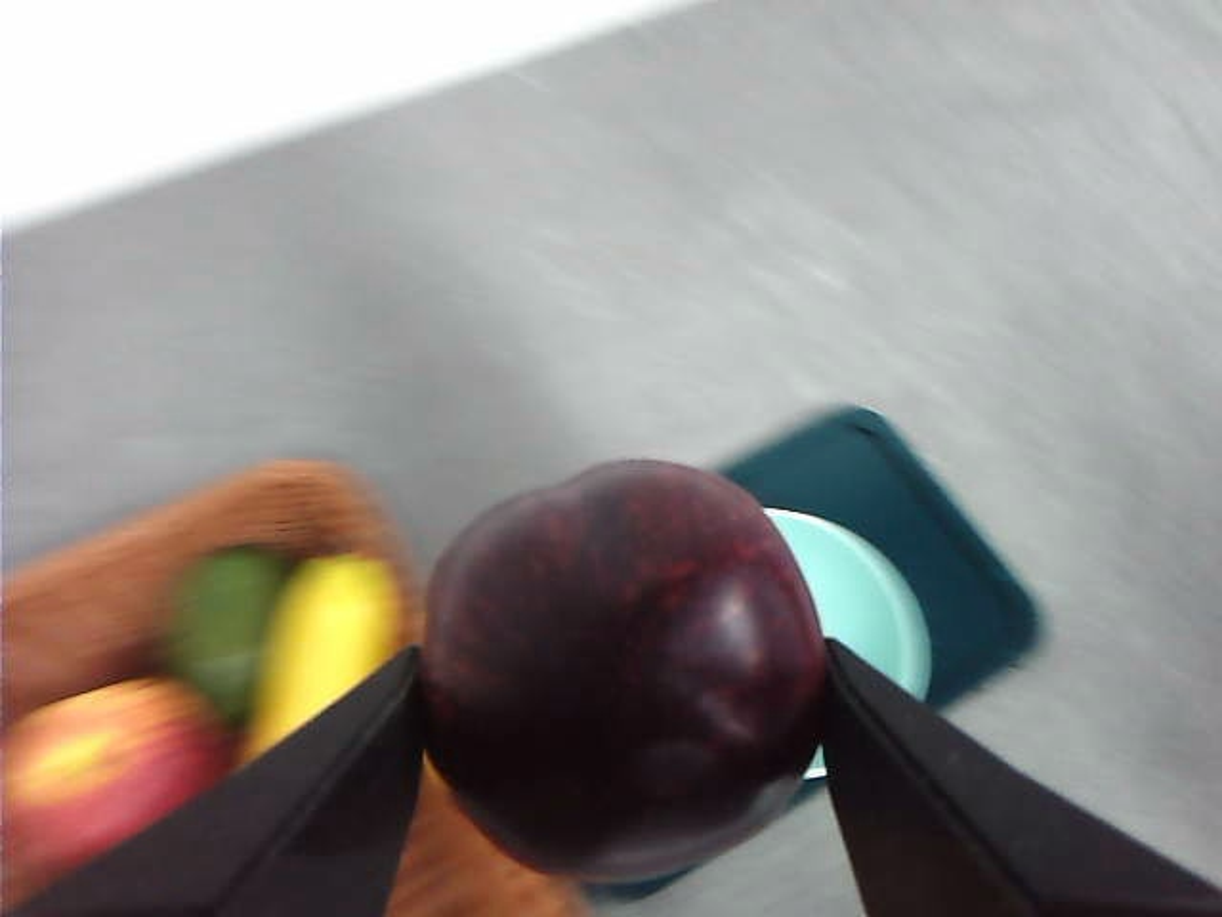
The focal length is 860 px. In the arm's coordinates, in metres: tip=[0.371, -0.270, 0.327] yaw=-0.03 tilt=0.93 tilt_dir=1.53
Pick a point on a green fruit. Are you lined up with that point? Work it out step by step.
Green fruit: at (228, 621)
Spot straight below the gripper: (632, 667)
Error right in the image ~ -0.164 m
Error up in the image ~ 0.100 m
Image right, in the arm's axes = (cos(yaw), sin(yaw)) = (cos(-0.03), sin(-0.03)) = (1.000, -0.030)
Image up, in the arm's axes = (-sin(yaw), cos(yaw)) = (0.030, 1.000)
Move = error right * image right + error up * image up = -0.164 * (1.000, -0.030) + 0.100 * (0.030, 1.000) = (-0.161, 0.105) m
Target = tip + move = (0.371, -0.270) + (-0.161, 0.105) = (0.210, -0.165) m
Distance to move = sqrt((-0.161)**2 + 0.105**2) = 0.192 m
Lined up (within 0.02 m)? 0.192 >= 0.02, so no
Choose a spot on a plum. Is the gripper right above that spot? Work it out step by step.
Plum: at (623, 658)
Spot straight below the gripper: (632, 667)
Error right in the image ~ -0.002 m
Error up in the image ~ -0.007 m
Image right, in the arm's axes = (cos(yaw), sin(yaw)) = (cos(-0.03), sin(-0.03)) = (1.000, -0.030)
Image up, in the arm's axes = (-sin(yaw), cos(yaw)) = (0.030, 1.000)
Move = error right * image right + error up * image up = -0.002 * (1.000, -0.030) + (-0.007) * (0.030, 1.000) = (-0.002, -0.007) m
Target = tip + move = (0.371, -0.270) + (-0.002, -0.007) = (0.369, -0.277) m
Distance to move = sqrt((-0.002)**2 + (-0.007)**2) = 0.007 m
Lined up (within 0.02 m)? 0.007 < 0.02, so yes
